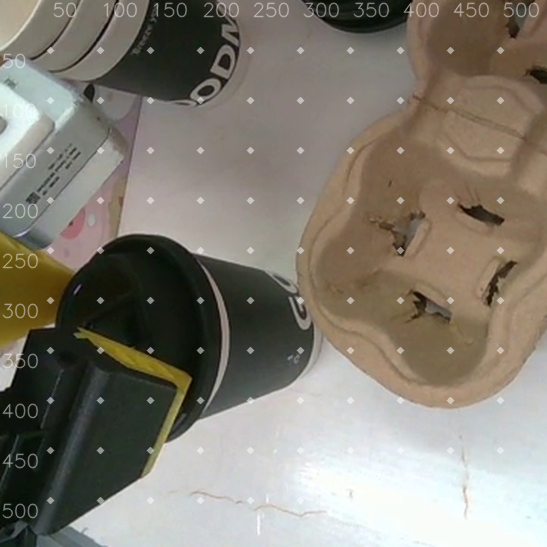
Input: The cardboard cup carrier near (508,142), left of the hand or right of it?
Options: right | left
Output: right
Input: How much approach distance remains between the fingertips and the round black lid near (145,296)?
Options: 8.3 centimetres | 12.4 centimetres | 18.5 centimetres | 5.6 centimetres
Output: 12.4 centimetres
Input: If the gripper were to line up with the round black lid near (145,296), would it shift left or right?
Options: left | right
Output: left
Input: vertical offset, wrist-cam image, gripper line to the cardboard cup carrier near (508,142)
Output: Up: 0.9 centimetres
